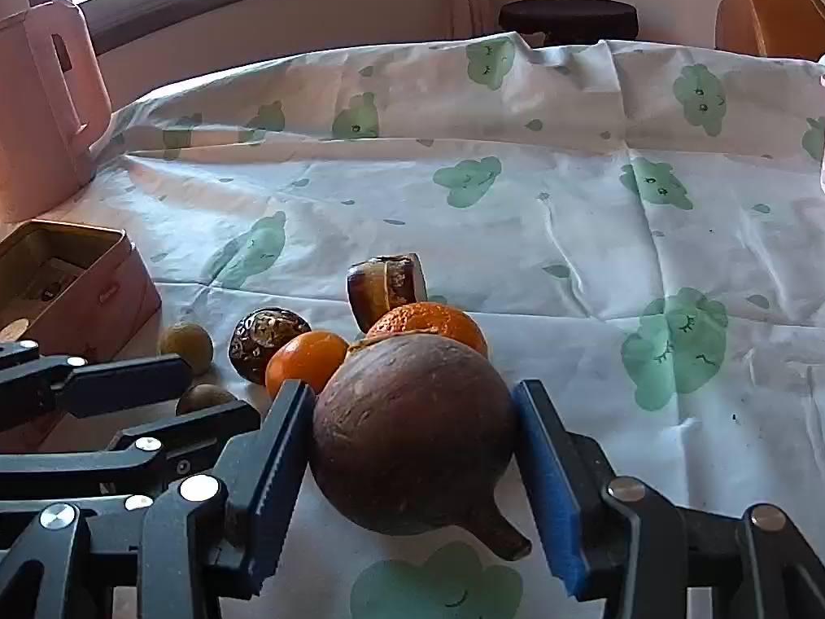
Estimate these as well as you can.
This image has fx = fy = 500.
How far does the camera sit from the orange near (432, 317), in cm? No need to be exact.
18 cm.

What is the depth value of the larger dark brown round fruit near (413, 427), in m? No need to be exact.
0.10 m.

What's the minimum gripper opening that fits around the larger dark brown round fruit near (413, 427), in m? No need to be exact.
0.04 m.

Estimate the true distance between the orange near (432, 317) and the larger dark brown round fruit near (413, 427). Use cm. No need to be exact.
9 cm.

